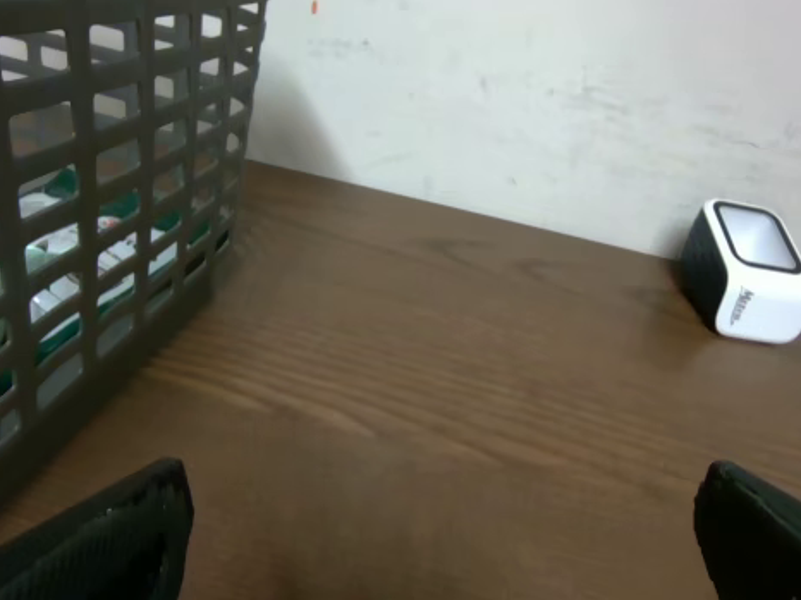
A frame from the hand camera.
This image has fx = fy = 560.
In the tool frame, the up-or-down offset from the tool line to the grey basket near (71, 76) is 0.056 metres up.
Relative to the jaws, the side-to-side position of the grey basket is 0.129 metres to the left.
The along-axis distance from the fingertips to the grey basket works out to 0.132 metres.
